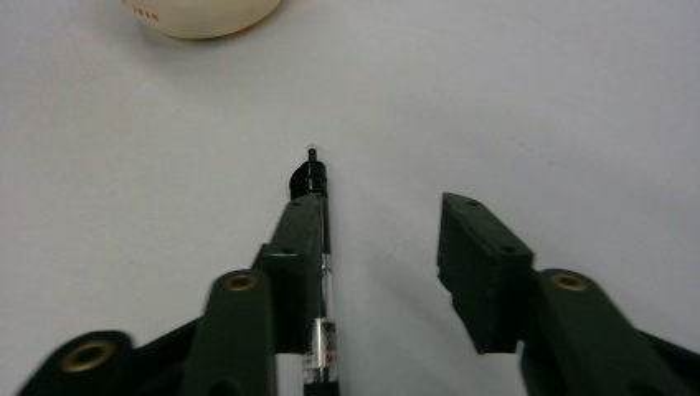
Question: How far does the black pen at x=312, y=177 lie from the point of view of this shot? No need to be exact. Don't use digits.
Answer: Six inches.

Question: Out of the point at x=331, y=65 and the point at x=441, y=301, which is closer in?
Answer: The point at x=441, y=301.

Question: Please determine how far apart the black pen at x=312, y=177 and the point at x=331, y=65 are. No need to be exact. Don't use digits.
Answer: Three inches.

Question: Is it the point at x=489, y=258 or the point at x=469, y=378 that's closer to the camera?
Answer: The point at x=489, y=258.

